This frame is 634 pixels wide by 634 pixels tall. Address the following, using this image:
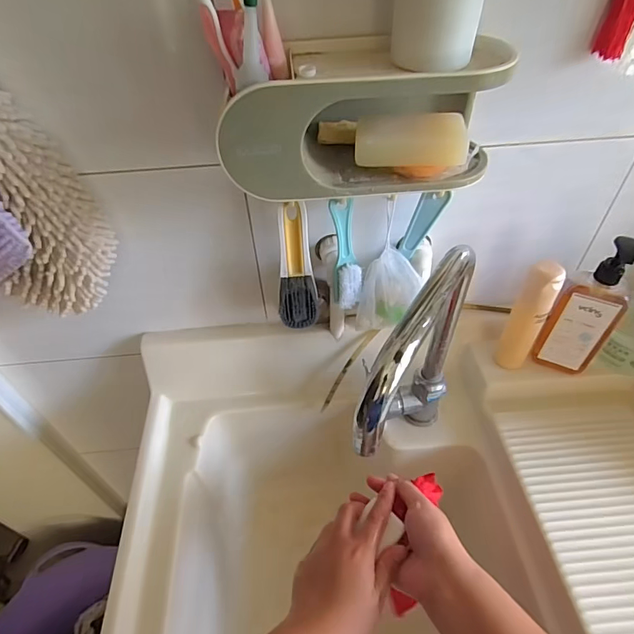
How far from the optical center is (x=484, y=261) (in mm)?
622

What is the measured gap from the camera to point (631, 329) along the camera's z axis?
0.578 metres

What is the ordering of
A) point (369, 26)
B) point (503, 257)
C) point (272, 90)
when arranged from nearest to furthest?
1. point (272, 90)
2. point (369, 26)
3. point (503, 257)

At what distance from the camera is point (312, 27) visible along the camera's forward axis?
378 mm

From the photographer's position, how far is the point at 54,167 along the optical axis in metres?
0.416

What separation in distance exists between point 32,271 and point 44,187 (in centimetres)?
10.6

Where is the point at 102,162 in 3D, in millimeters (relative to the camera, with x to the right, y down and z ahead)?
(-228, -165, 453)

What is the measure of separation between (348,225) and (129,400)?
2.199 ft

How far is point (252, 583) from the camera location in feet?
2.284

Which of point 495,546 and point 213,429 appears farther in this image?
point 213,429

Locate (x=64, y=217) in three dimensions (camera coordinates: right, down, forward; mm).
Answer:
(-256, -101, 432)

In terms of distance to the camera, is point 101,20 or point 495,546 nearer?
point 101,20

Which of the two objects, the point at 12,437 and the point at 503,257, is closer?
the point at 503,257

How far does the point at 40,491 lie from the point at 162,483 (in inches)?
27.41

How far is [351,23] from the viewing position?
0.375 m

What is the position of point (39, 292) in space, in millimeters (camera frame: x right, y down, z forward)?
(-318, -28, 488)

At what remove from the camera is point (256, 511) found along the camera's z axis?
0.724 m

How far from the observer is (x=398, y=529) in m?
0.404

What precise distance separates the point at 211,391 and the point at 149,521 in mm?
194

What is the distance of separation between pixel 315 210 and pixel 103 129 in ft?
0.794

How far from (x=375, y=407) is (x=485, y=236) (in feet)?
1.339

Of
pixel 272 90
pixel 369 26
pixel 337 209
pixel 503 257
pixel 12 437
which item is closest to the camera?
pixel 272 90

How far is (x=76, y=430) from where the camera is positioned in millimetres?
847
